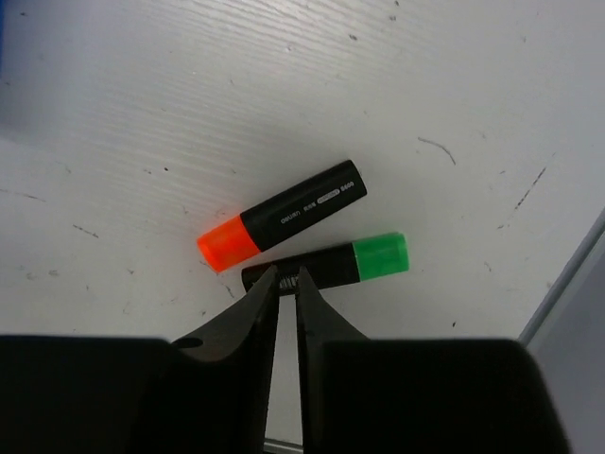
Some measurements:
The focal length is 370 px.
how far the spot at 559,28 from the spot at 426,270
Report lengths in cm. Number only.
15.4

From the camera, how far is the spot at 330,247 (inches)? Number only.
9.3

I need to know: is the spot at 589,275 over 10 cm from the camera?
Yes

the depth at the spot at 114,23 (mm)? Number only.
189

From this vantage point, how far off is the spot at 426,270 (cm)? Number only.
24.9

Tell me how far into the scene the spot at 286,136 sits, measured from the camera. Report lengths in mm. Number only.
213

